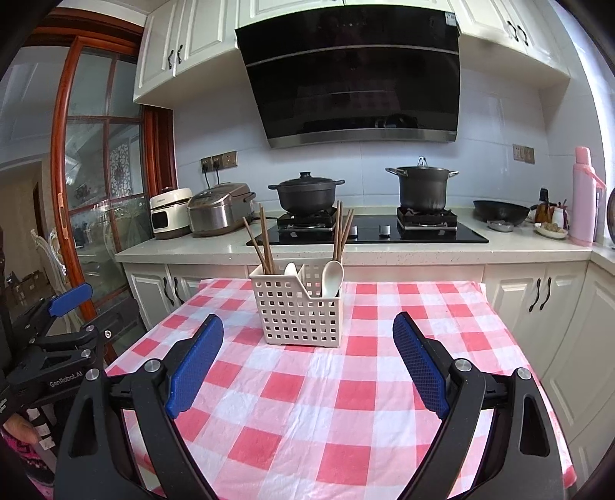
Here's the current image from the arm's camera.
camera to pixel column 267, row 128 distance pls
99.8 cm.

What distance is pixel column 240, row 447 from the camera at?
21.8 cm.

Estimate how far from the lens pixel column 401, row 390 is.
28.8 cm.

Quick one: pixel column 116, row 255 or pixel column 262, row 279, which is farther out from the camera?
Pixel column 116, row 255.

